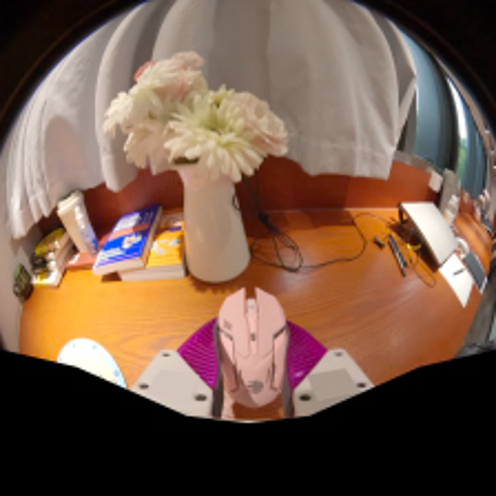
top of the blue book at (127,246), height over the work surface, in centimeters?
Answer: 6.2 centimetres
